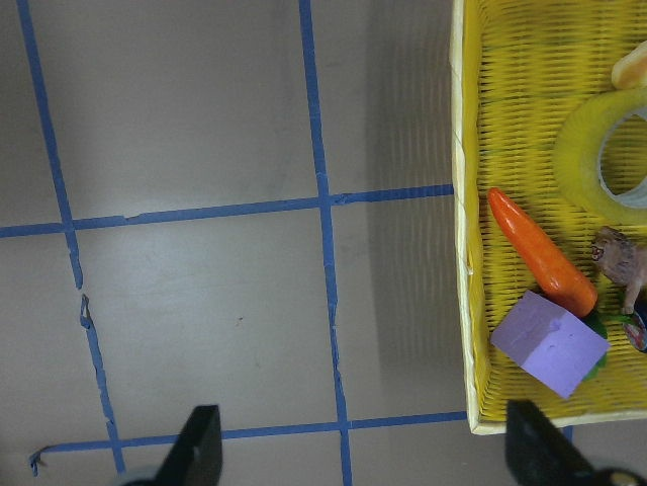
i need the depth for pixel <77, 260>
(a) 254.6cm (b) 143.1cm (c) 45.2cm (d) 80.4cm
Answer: c
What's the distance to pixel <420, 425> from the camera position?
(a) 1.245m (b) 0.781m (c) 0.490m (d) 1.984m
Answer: c
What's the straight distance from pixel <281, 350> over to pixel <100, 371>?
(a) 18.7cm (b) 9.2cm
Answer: a
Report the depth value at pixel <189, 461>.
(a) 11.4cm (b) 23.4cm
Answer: a
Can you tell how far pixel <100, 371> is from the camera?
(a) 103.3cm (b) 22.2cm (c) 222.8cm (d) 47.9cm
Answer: d
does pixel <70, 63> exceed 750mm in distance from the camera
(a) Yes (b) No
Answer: b
